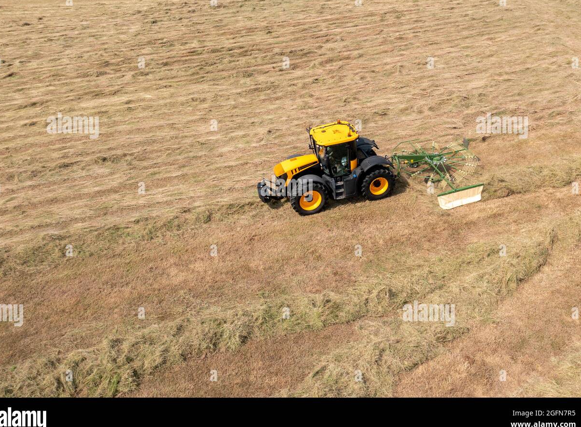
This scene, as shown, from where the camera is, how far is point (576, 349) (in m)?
7.56

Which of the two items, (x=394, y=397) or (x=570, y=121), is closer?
(x=394, y=397)

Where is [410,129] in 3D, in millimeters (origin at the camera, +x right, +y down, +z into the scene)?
(3908, -2744, 14870)

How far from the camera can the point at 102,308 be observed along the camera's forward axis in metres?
8.85

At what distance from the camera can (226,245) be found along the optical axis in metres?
10.4

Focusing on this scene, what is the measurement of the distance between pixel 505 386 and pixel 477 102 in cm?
1182

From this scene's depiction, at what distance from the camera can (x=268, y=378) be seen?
7419 millimetres

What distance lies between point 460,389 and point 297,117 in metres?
11.1

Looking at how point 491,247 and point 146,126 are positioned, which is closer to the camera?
point 491,247

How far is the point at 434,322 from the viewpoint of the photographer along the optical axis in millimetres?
8174

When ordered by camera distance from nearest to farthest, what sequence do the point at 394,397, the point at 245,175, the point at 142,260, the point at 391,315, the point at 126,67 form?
the point at 394,397 → the point at 391,315 → the point at 142,260 → the point at 245,175 → the point at 126,67

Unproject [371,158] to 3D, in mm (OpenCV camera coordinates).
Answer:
(1966, -1343, 11072)

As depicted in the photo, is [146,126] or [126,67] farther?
[126,67]

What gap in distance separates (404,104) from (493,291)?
9.50 metres

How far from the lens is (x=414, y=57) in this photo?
2024 centimetres

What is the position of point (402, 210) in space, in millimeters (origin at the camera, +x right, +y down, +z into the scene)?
(2726, -71, 11141)

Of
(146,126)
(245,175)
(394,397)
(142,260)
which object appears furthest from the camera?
(146,126)

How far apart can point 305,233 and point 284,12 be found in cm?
1944

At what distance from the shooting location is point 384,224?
10.7 metres

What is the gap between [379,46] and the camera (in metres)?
21.4

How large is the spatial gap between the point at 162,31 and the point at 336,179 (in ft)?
55.7

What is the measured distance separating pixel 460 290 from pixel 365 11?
70.0ft

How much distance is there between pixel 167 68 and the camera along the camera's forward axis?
19.8 metres
